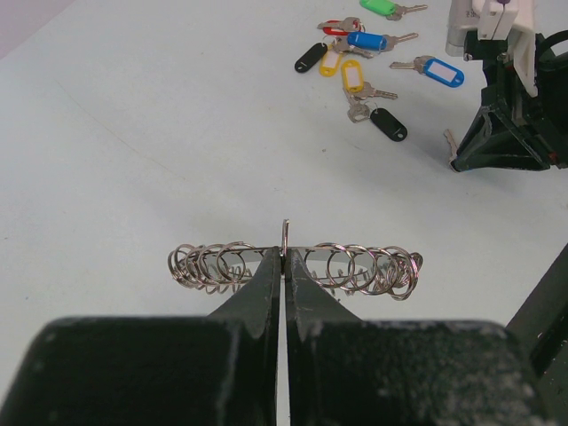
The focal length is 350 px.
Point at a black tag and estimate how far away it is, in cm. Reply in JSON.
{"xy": [312, 57], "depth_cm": 43.1}
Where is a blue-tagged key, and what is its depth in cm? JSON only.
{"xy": [427, 66], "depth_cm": 40.9}
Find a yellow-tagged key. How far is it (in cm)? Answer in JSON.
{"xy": [351, 71], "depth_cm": 42.1}
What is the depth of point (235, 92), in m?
0.436
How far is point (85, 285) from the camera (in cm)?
38.0
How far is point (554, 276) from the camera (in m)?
0.331
